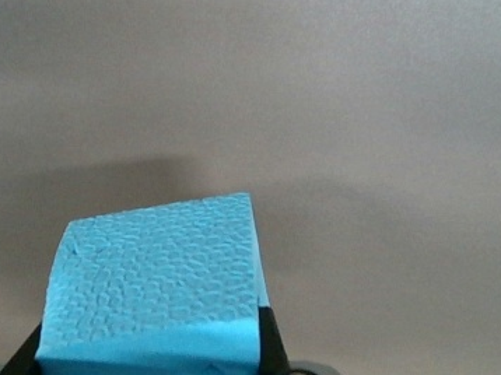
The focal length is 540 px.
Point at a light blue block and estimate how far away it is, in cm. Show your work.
Location: (150, 354)
Endpoints: (42, 330), (258, 330)
Size in pixels = 258 − 42 = 216 px
Real size ≈ 4.9 cm
Distance from the camera = focal length × real size / size in pixels = 540 × 4.9 / 216 = 12.2 cm
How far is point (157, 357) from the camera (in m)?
0.120
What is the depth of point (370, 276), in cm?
23.1
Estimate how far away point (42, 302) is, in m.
0.249
